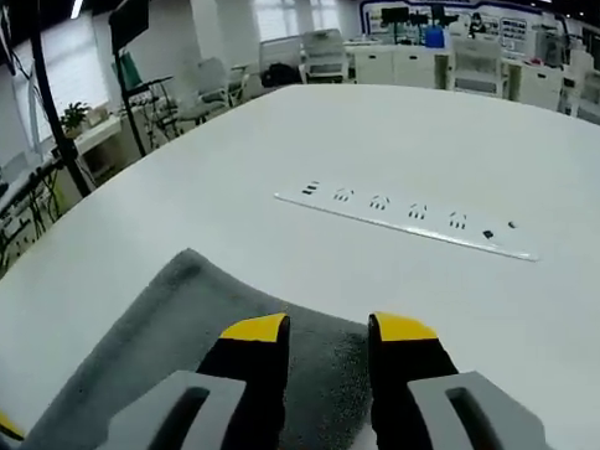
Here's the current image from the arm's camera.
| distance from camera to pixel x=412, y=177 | 29.5 centimetres |
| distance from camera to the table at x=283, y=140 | 45.3 centimetres |
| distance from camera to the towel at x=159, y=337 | 17.6 centimetres |
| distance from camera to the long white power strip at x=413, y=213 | 24.8 centimetres |
